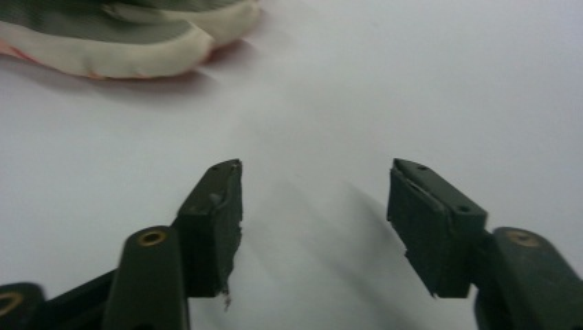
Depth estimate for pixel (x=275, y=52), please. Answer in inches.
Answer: around 4.6in
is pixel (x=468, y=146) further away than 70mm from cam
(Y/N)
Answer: Y
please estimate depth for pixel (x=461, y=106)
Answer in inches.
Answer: around 4.3in
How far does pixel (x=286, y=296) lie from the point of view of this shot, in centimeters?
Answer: around 7.7cm
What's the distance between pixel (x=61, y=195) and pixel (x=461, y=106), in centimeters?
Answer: around 13.5cm
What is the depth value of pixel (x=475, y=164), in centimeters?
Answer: around 9.9cm
